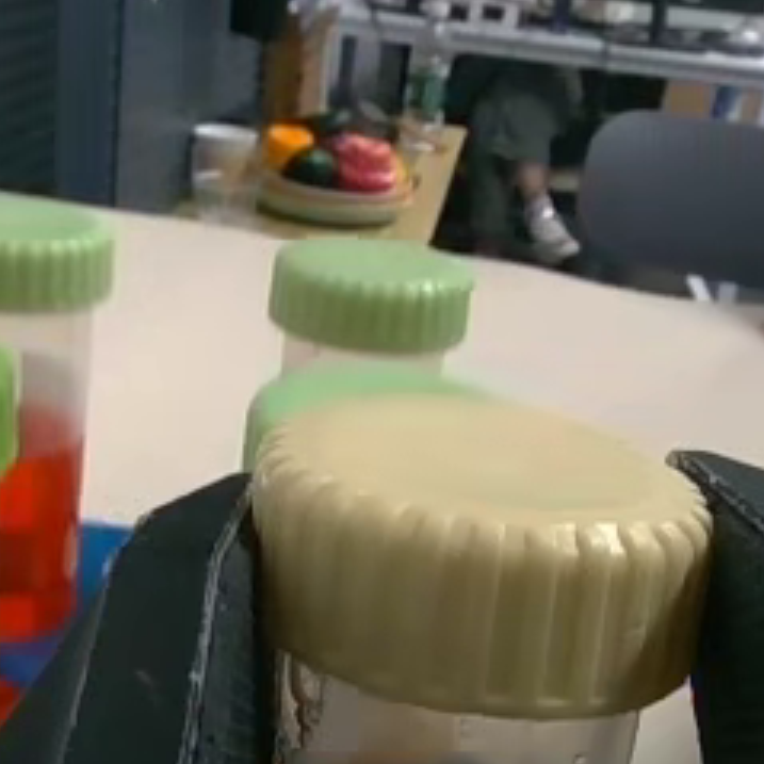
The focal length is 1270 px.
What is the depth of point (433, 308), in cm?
21.4
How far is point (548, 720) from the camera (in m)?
0.080
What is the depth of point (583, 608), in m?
0.078
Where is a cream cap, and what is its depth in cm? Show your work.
Pixel: (474, 554)
Edges: (260, 536), (706, 580)
Size in the image = √((706 − 260)² + (580 − 536)²) = 448 px
Real size ≈ 3.0 cm
Depth = focal length × real size / size in the image = 1270 × 3.0 / 448 = 8.5 cm
